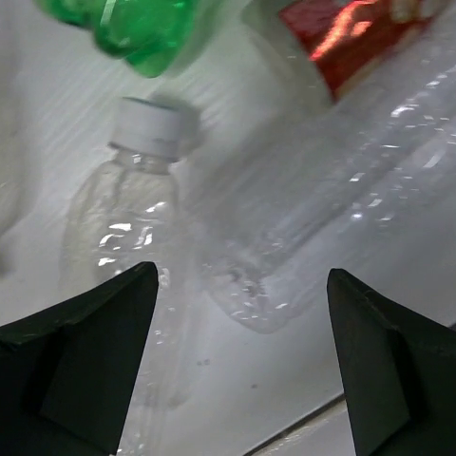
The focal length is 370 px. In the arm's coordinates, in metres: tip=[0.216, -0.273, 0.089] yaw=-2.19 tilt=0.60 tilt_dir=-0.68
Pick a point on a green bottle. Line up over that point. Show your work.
Green bottle: at (144, 32)
Going straight down, the gripper lands at: (241, 224)
Offset right in the image ≈ -0.039 m
Offset up in the image ≈ 0.095 m
Image right, in the arm's axes = (cos(yaw), sin(yaw)) = (cos(-2.19), sin(-2.19)) = (-0.580, -0.814)
Image up, in the arm's axes = (-sin(yaw), cos(yaw)) = (0.814, -0.580)
Move = offset right × image right + offset up × image up = -0.039 × (-0.580, -0.814) + 0.095 × (0.814, -0.580) = (0.100, -0.023) m
Target = tip + move = (0.216, -0.273) + (0.100, -0.023) = (0.316, -0.296) m
Distance to move = √(0.100² + (-0.023)²) = 0.103 m
Lined up before moving (within 0.02 m)? 0.103 ≥ 0.02, so no
